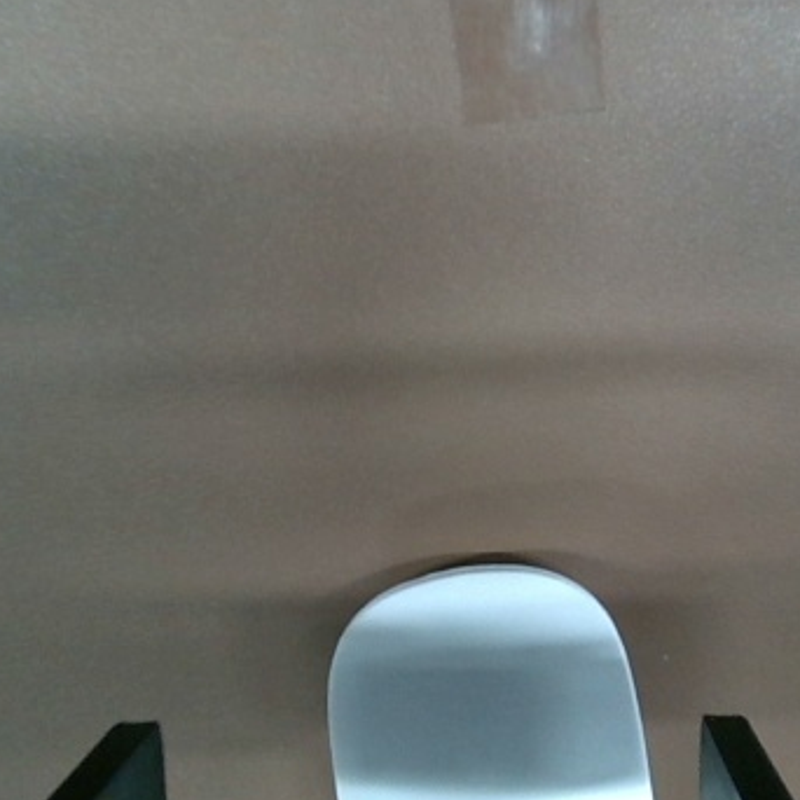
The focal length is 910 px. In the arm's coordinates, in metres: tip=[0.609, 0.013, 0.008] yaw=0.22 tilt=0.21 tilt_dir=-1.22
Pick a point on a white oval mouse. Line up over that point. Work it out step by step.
White oval mouse: at (490, 752)
Going straight down, the gripper lands at: (438, 712)
Gap right in the image ≈ 0.009 m
Gap up in the image ≈ -0.008 m
Image right, in the arm's axes = (cos(yaw), sin(yaw)) = (cos(0.22), sin(0.22)) = (0.976, 0.218)
Image up, in the arm's axes = (-sin(yaw), cos(yaw)) = (-0.218, 0.976)
Move = gap right × image right + gap up × image up = 0.009 × (0.976, 0.218) + (-0.008) × (-0.218, 0.976) = (0.011, -0.006) m
New position = tip + move = (0.609, 0.013) + (0.011, -0.006) = (0.620, 0.007) m
Distance to move = √(0.011² + (-0.006)²) = 0.013 m
Lined up already (within 0.02 m)? 0.013 < 0.02, so yes
